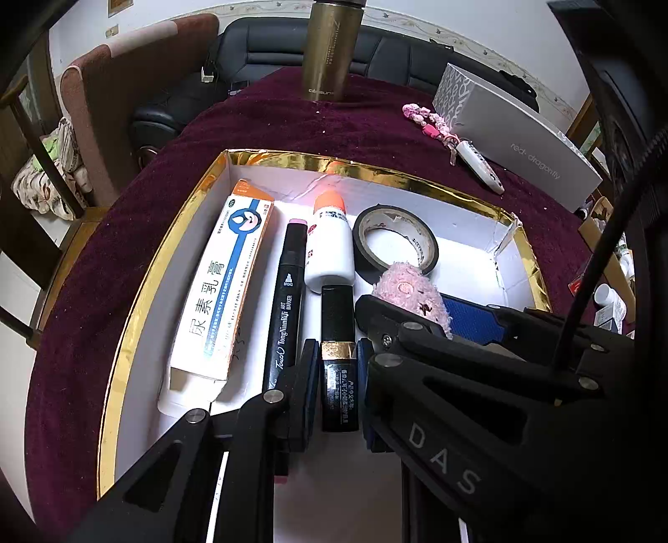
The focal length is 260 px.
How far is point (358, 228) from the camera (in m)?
0.15
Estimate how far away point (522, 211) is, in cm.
24.7
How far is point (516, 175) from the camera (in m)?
0.29
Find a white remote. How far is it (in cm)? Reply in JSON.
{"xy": [467, 151], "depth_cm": 23.8}
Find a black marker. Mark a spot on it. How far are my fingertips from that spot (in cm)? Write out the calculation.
Where the fingertips would meet: pixel (335, 349), depth ≈ 13.1 cm
Black marker: pixel (284, 325), depth ≈ 11.8 cm
Ahead = object depth - fingertip depth = 11.8 - 13.1 = -1.3 cm
Right of the fingertips ≈ -2.4 cm
Down from the fingertips ≈ -1.5 cm
Straight-line distance = √(ahead² + right² + down²) = √((-1.3)² + (-2.4)² + (-1.5)²) = 3.1 cm
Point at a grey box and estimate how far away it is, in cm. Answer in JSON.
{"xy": [504, 129], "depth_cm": 23.8}
